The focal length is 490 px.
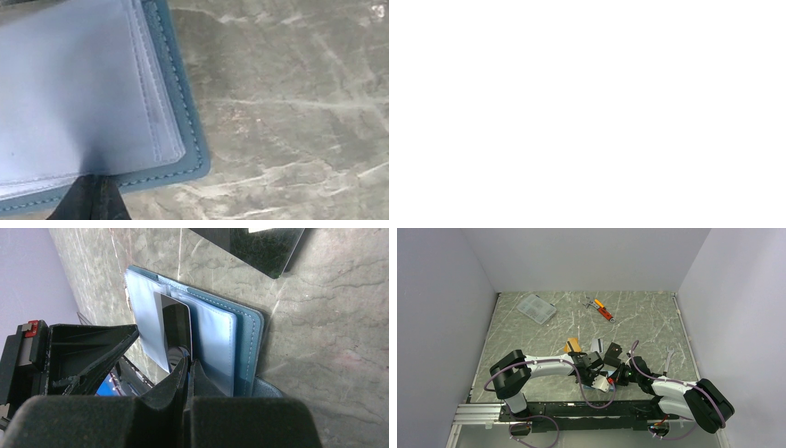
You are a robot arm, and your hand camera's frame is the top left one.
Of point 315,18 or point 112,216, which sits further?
point 315,18

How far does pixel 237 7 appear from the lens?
12.9 cm

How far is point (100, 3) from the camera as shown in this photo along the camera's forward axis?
0.12 m

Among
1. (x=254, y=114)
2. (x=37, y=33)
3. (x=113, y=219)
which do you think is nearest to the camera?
(x=113, y=219)

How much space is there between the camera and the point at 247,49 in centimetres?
13.5

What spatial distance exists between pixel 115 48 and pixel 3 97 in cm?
3.5

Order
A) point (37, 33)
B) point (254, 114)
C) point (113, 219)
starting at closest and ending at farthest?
point (113, 219), point (37, 33), point (254, 114)

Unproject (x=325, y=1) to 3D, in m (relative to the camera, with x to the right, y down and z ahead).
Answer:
(0.032, -0.027, 0.129)

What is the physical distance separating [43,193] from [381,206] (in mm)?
107

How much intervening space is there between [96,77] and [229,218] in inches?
2.71

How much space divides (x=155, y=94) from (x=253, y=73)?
2.8 centimetres

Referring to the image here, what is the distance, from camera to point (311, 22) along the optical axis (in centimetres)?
13.2

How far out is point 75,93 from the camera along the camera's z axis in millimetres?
132

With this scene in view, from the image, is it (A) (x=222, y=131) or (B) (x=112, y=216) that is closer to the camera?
(B) (x=112, y=216)

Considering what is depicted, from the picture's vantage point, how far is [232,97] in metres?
0.14

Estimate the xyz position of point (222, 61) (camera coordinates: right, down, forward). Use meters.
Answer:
(0.007, -0.013, 0.137)

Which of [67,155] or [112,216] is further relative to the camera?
[67,155]

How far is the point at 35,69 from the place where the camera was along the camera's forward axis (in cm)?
12.8

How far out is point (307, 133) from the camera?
0.491 feet

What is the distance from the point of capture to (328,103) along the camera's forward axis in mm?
145

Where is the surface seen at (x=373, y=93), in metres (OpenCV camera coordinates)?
(0.048, -0.004, 0.144)
